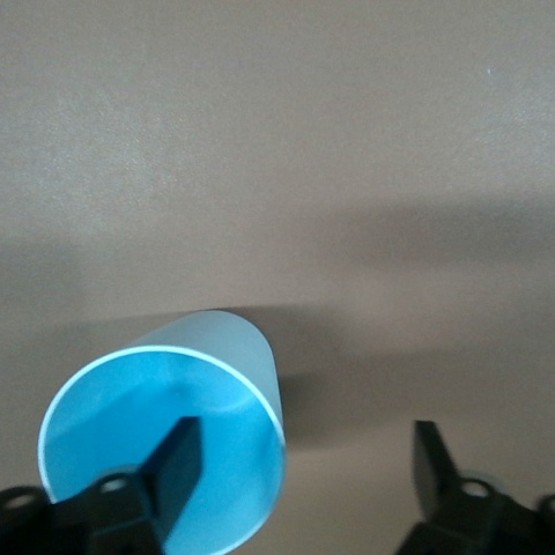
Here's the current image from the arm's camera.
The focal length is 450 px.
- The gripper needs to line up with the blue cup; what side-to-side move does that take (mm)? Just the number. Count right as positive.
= -75
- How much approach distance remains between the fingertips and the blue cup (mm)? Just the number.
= 30
